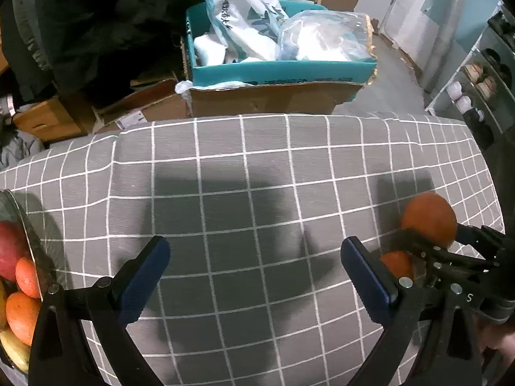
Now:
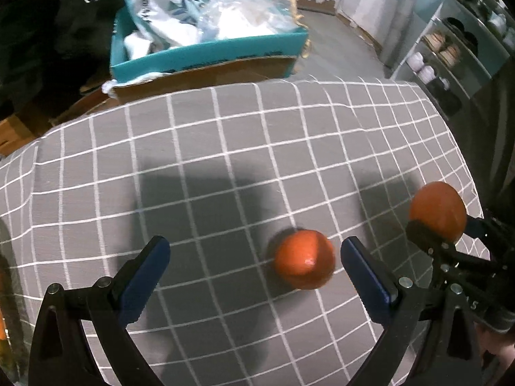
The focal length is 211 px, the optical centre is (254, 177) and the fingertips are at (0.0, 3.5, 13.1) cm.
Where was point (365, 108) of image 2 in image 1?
[429, 146]
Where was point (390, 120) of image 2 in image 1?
[445, 158]
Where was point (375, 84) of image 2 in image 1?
[436, 123]
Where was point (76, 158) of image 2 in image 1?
[172, 164]
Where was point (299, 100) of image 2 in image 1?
[389, 137]
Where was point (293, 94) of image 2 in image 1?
[385, 131]
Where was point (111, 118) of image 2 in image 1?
[222, 127]
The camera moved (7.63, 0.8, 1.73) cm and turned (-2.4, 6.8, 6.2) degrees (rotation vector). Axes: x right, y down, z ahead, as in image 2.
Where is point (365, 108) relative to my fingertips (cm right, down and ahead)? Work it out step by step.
Same point in image 1: (429, 146)
Lens distortion: too large to triangulate
Depth ≈ 23.2 cm
Right of the camera ≈ 14.3 cm
Down from the camera ≈ -8.8 cm
Offset = (right, down, depth) − fingertips = (14.3, -8.8, 23.2) − (0.0, 3.5, 13.1) = (14.3, -12.3, 10.1) cm
Would the fingertips close on that exact spot? no
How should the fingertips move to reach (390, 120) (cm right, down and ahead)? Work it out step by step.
Same point in image 1: (445, 158)
Lens distortion: too large to triangulate
Depth ≈ 23.9 cm
Right of the camera ≈ 18.8 cm
Down from the camera ≈ -7.8 cm
Offset = (right, down, depth) − fingertips = (18.8, -7.8, 23.9) − (0.0, 3.5, 13.1) = (18.8, -11.3, 10.8) cm
Would the fingertips close on that exact spot? no
